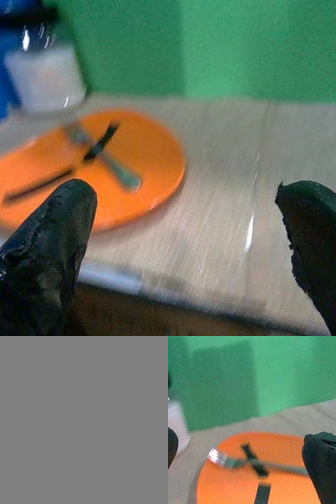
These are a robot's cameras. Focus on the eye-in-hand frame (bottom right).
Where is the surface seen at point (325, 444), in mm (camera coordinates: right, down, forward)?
(29, 10, 86)

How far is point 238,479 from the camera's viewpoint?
0.30 meters

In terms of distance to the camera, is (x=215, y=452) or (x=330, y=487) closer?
(x=330, y=487)

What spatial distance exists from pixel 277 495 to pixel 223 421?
0.831 feet

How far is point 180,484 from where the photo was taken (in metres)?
0.30

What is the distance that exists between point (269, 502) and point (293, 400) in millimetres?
317

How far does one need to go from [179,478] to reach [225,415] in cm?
20.0

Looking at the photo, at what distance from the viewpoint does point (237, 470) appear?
0.32 m

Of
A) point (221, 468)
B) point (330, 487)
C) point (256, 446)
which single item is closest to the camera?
point (330, 487)

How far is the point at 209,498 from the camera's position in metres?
0.26

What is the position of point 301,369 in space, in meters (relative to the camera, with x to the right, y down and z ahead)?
(0.112, -0.117, 0.502)

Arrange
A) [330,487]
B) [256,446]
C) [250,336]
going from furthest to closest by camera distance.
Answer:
[250,336]
[256,446]
[330,487]

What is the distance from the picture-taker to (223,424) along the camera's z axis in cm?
48.5

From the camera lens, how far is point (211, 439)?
426mm

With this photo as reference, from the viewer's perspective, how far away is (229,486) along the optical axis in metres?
0.29

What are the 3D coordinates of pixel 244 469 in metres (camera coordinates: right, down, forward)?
(-0.011, 0.076, 0.319)

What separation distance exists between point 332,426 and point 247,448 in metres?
0.19

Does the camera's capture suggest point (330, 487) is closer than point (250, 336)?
Yes

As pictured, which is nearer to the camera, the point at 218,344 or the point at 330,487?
the point at 330,487

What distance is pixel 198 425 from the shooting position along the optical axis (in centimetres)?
46.6

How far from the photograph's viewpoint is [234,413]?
1.593ft

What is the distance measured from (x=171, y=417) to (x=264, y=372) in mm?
231

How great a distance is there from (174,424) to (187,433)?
51 mm
